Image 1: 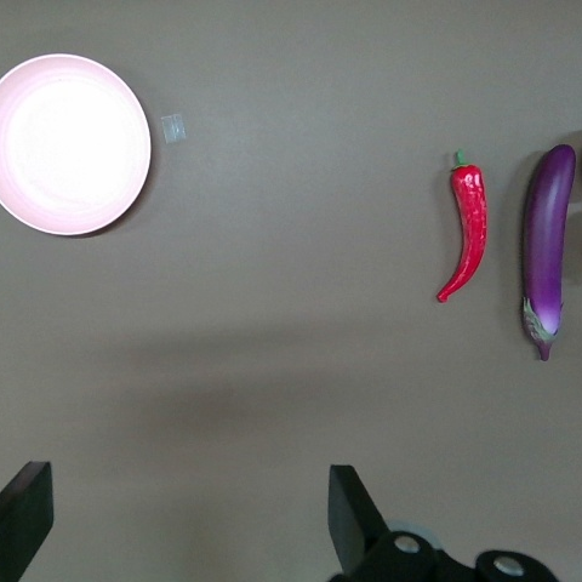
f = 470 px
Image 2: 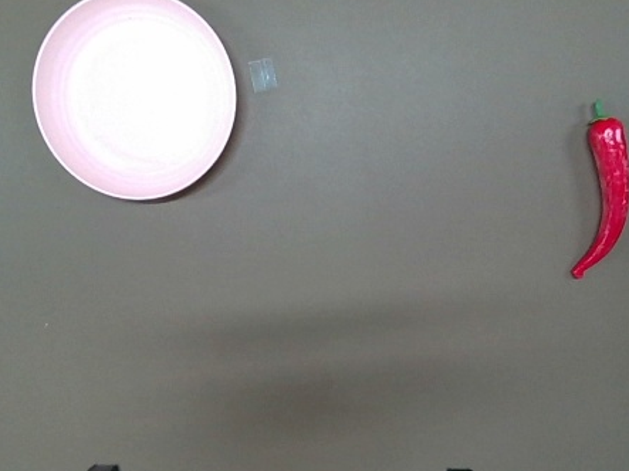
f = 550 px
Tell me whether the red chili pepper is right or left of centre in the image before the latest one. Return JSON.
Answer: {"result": "right"}
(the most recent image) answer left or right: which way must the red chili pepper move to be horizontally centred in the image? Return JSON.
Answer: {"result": "left"}
